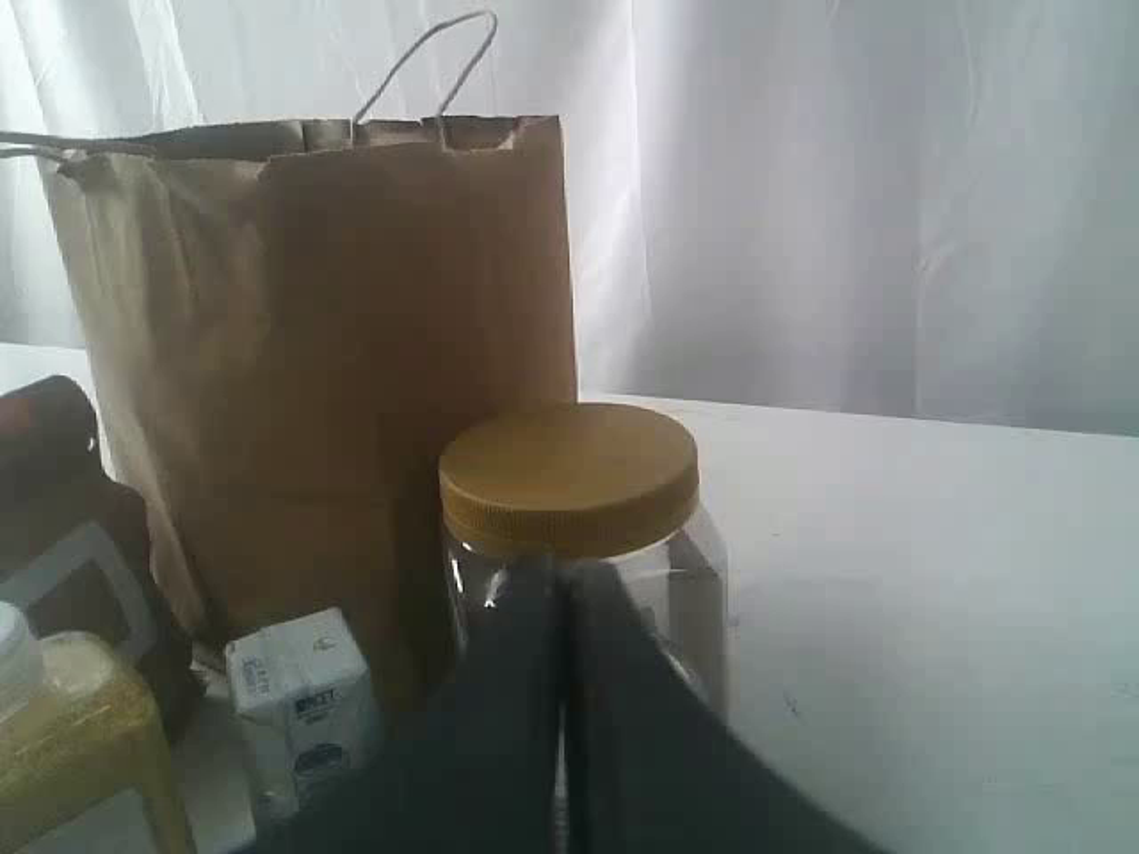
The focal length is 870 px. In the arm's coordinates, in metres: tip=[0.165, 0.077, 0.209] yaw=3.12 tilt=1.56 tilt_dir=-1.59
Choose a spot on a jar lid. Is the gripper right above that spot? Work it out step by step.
Jar lid: pixel (572, 479)
Going straight down, the gripper lands: below the picture
Error right in the picture ≈ -0.003 m
Error up in the picture ≈ 0.165 m
Picture right, in the arm's axes = (cos(yaw), sin(yaw)) = (cos(3.12), sin(3.12)) = (-1.000, 0.022)
Picture up, in the arm's axes = (-sin(yaw), cos(yaw)) = (-0.022, -1.000)
Move = error right × picture right + error up × picture up = -0.003 × (-1.000, 0.022) + 0.165 × (-0.022, -1.000) = (-0.001, -0.165) m
New position = tip + move = (0.165, 0.077) + (-0.001, -0.165) = (0.164, -0.088) m
Length of the move = √((-0.001)² + (-0.165)²) = 0.165 m
Lined up (within 0.02 m)? 0.165 ≥ 0.02, so no
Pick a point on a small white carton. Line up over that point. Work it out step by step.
Small white carton: pixel (306, 712)
Going straight down, the gripper lands: below the picture
Error right in the picture ≈ -0.098 m
Error up in the picture ≈ 0.136 m
Picture right, in the arm's axes = (cos(yaw), sin(yaw)) = (cos(3.12), sin(3.12)) = (-1.000, 0.022)
Picture up, in the arm's axes = (-sin(yaw), cos(yaw)) = (-0.022, -1.000)
Move = error right × picture right + error up × picture up = -0.098 × (-1.000, 0.022) + 0.136 × (-0.022, -1.000) = (0.095, -0.138) m
New position = tip + move = (0.165, 0.077) + (0.095, -0.138) = (0.260, -0.061) m
Length of the move = √(0.095² + (-0.138)²) = 0.168 m
Lined up to begin with (within 0.02 m)? 0.168 ≥ 0.02, so no
